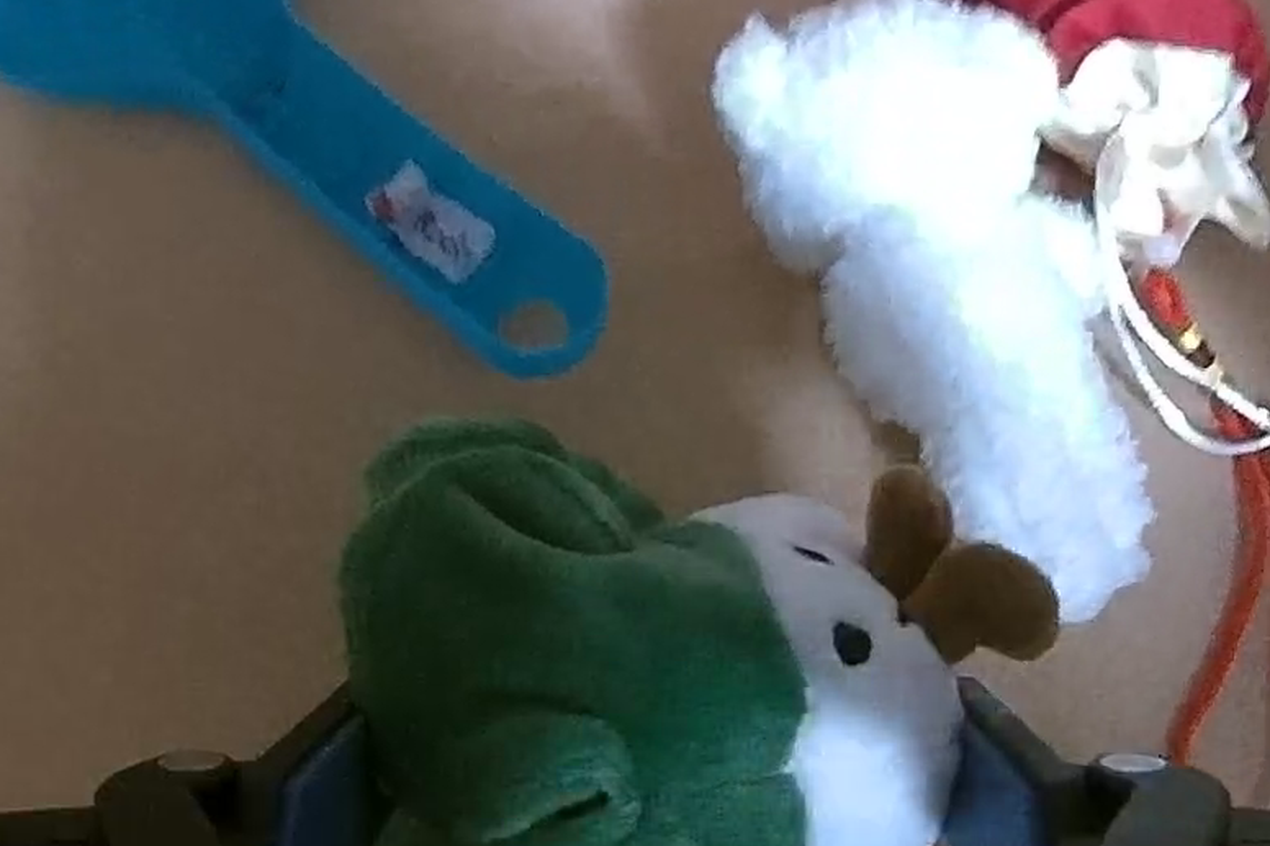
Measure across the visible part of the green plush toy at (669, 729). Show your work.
Physical size ≈ 6.2 cm
Opposite edges: (374, 747), (960, 712)
Size in pixels = √((960 - 374)² + (747 - 712)²) = 587 px
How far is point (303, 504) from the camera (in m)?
0.20
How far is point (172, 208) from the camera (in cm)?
22.0
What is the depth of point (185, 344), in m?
0.21
